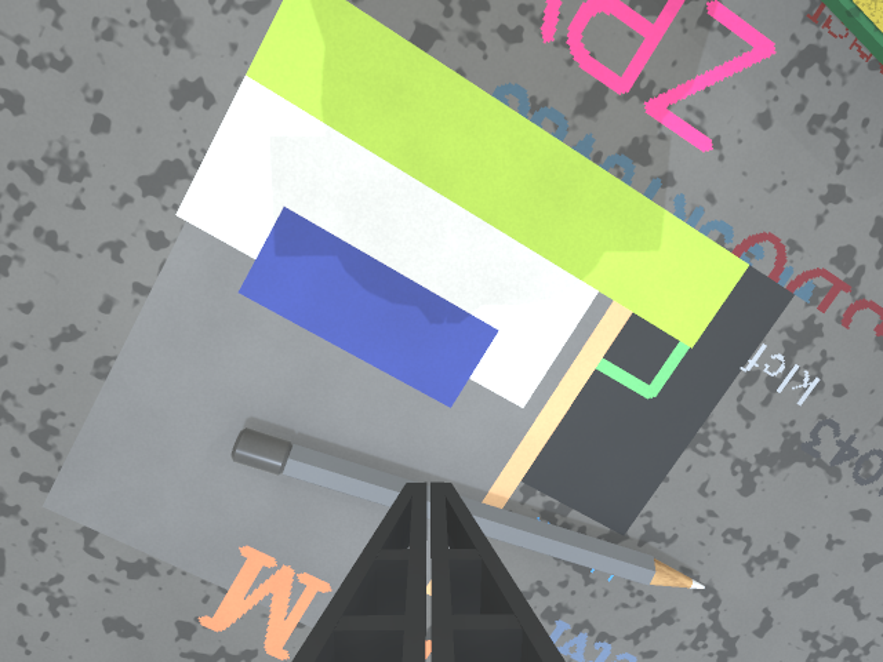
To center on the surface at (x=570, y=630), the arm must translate right.
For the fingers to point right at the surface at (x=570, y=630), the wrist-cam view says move down.
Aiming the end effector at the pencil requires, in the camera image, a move down.
